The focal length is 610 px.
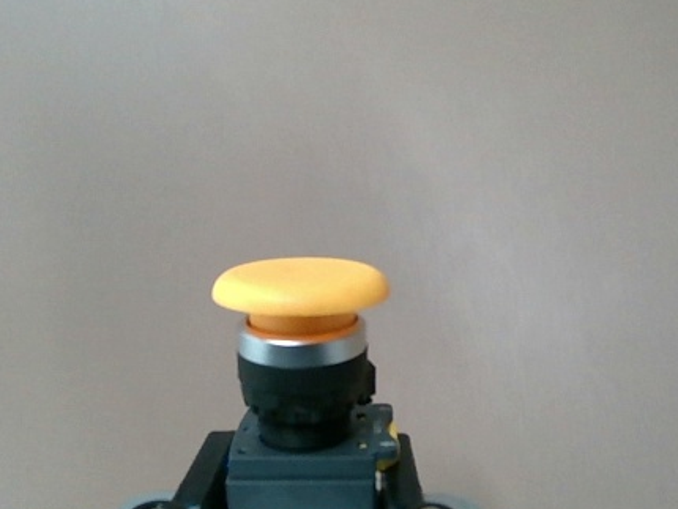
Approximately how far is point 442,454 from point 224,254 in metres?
0.18

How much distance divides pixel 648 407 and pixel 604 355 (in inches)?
1.19

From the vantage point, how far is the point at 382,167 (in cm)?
37.4

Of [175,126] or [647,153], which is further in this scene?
[175,126]

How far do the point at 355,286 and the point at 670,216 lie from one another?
24.5cm

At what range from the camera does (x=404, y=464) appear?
0.458ft

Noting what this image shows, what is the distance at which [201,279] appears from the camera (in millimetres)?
393

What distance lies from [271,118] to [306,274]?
300 mm

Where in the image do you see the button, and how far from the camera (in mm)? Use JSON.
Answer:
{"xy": [301, 349], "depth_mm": 125}

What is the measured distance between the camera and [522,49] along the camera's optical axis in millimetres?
369

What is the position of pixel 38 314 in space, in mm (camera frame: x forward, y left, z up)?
(431, 212, -42)

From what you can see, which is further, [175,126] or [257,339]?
[175,126]

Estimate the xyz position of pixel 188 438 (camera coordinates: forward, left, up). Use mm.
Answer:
(358, 88, -108)

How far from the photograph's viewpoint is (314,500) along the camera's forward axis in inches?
4.95

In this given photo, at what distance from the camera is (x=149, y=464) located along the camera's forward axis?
0.36 meters

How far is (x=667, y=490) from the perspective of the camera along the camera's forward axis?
0.27 metres

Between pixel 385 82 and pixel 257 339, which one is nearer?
pixel 257 339

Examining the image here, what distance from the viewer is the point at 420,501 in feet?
0.40
